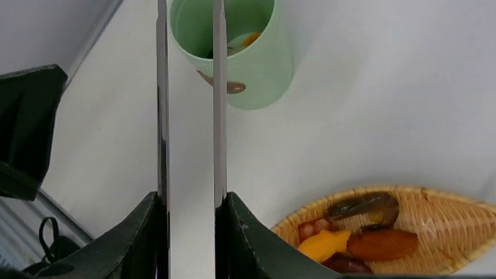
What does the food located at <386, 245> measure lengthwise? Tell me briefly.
It comes to about 6.8cm.

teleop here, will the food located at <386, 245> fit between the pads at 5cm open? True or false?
true

